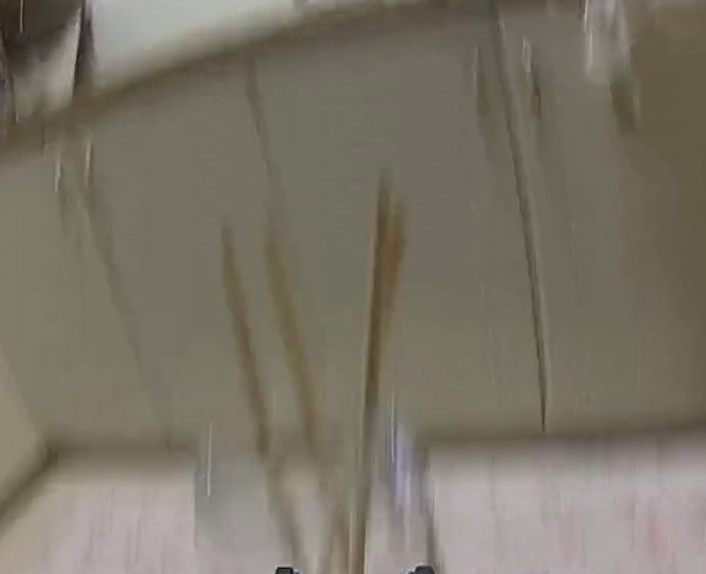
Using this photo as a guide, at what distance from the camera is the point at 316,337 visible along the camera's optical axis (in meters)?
1.06

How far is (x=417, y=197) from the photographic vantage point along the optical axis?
931 mm

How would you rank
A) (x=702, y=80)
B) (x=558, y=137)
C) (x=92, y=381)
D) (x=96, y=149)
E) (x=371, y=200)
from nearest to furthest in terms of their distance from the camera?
(x=702, y=80) → (x=558, y=137) → (x=371, y=200) → (x=96, y=149) → (x=92, y=381)

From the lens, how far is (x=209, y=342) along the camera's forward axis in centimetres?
114.1

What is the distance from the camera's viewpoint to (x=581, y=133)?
81.5 cm

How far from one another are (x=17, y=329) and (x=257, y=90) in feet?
2.64

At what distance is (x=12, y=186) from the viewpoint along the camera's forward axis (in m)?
1.15

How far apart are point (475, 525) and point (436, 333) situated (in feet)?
2.33

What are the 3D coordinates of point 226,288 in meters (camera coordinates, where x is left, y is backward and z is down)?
(0.214, -1.062, -0.002)

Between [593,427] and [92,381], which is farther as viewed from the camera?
[92,381]

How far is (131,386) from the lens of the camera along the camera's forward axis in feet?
4.10

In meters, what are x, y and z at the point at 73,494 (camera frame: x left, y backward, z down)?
(0.199, -0.395, 0.138)

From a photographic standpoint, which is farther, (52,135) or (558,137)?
(52,135)

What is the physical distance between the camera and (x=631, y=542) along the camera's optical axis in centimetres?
25.4

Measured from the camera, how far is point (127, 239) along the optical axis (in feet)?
3.65

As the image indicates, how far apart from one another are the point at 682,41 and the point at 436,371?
2.104ft

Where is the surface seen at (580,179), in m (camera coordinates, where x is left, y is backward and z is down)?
(-0.314, -0.840, -0.162)

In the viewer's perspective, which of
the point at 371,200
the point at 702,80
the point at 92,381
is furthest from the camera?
the point at 92,381

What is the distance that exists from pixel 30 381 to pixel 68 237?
425mm

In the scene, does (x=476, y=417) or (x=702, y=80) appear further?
(x=476, y=417)

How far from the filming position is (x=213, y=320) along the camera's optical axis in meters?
1.12

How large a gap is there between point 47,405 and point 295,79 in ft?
3.16

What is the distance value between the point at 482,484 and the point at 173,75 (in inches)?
34.54
